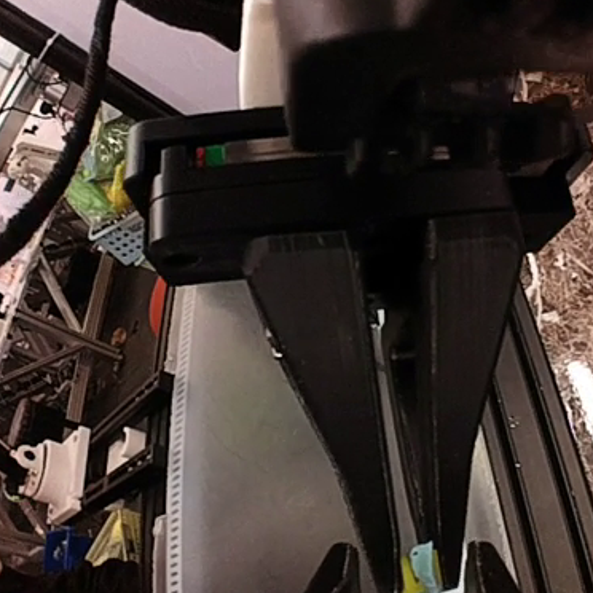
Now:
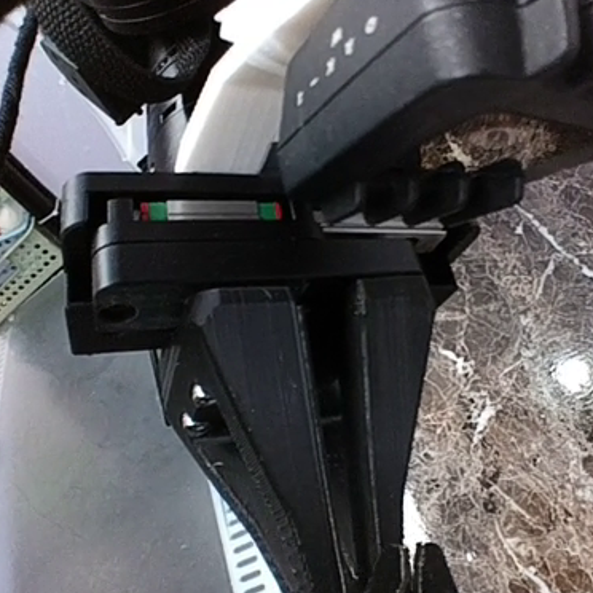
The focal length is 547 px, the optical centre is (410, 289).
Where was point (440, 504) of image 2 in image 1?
out of view
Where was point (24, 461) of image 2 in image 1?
[215, 401]
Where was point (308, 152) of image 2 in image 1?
moved
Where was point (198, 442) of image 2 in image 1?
moved
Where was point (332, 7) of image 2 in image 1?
moved
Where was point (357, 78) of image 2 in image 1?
moved
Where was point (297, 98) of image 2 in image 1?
moved
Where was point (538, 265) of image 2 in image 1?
out of view
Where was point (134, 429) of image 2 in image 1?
hidden
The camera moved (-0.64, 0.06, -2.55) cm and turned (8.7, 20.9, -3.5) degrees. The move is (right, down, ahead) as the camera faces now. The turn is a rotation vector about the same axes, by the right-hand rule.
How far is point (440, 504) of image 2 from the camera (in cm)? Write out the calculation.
Same point in image 1: out of view, so can't triangulate
Estimated depth: about 32.0 cm
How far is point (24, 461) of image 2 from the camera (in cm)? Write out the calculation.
Same point in image 1: (215, 401)
Lens distortion: too large to triangulate
Estimated depth: about 47.8 cm
